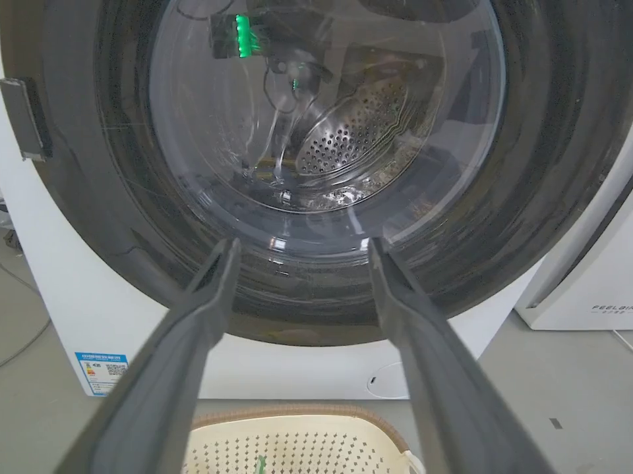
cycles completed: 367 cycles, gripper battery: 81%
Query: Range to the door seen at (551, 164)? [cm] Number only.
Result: 28.3
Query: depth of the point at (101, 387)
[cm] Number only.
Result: 47.8
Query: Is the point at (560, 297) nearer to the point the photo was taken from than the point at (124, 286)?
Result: No
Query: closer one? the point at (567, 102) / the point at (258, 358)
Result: point at (567, 102)
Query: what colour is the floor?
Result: Grey
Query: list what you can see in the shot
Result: A front-loading washing machine, two gripper fingers, a basket with holes, part of another white unit and a cable on the floor.
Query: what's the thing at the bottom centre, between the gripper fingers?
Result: A basket with small holes
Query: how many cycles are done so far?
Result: 367 cycles are done so far.
